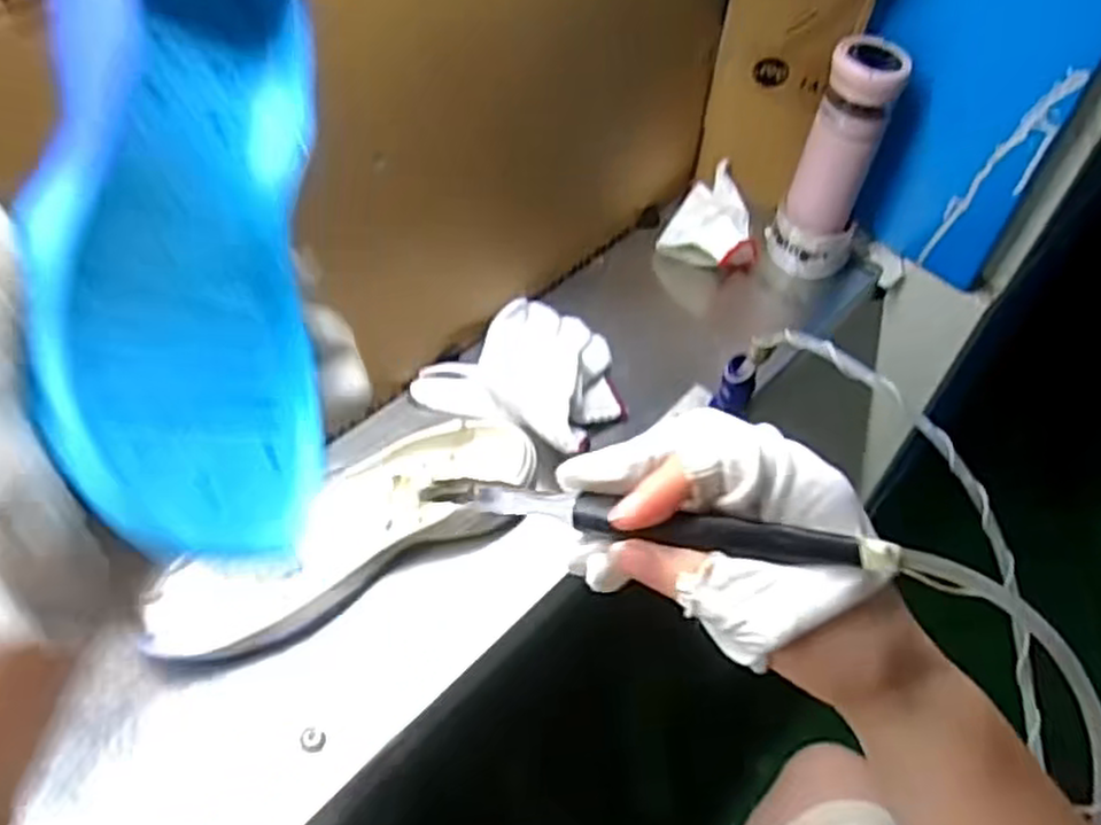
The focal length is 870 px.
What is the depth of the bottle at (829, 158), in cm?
86.2
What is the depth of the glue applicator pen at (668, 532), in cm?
30.4
